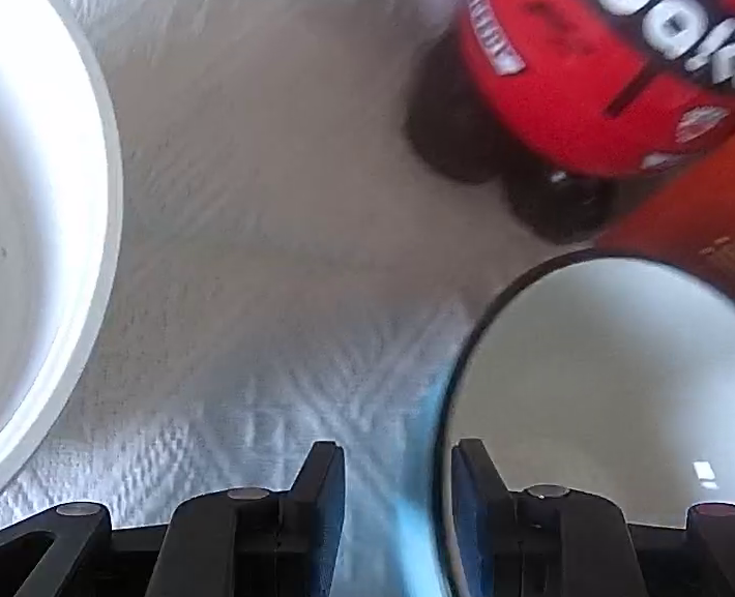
Give the depth of the white cloth seen at [229, 24] relative to the camera. I need it in m.
0.229
Which is the far one, pixel [572, 516] or pixel [676, 269]?
pixel [676, 269]
how far away is pixel [382, 48] from the camera in this shot
I need it in m.
0.278
What's the additional depth of pixel [733, 29] compared with pixel [34, 2]? I need it in m.
0.033
Is it the case that pixel [595, 515] lies farther from the camera than pixel [495, 225]? True or false?
False
How far is the white cloth seen at [229, 24] located from pixel [34, 2]? I need it in m.
0.093
